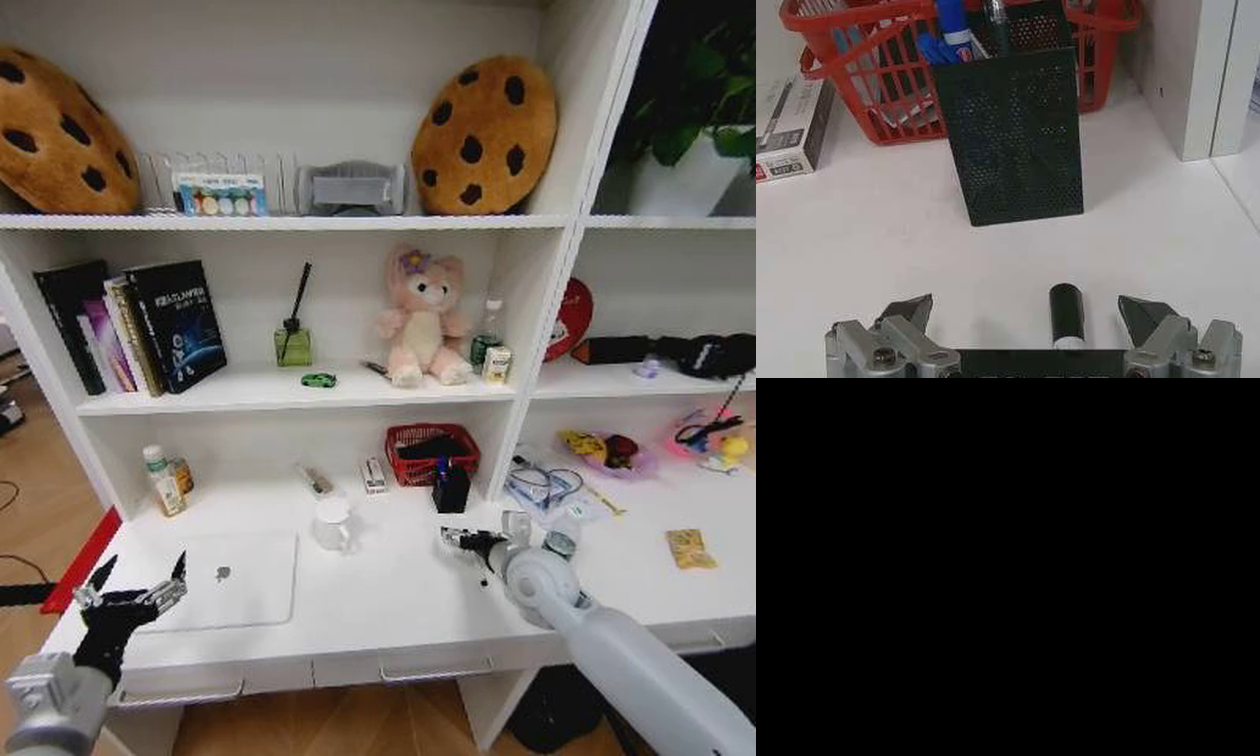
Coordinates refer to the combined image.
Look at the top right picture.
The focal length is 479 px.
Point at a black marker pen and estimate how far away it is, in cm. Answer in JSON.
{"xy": [1066, 316], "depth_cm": 23.0}
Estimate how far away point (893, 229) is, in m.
0.31
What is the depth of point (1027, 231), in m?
0.29
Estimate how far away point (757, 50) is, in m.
0.48
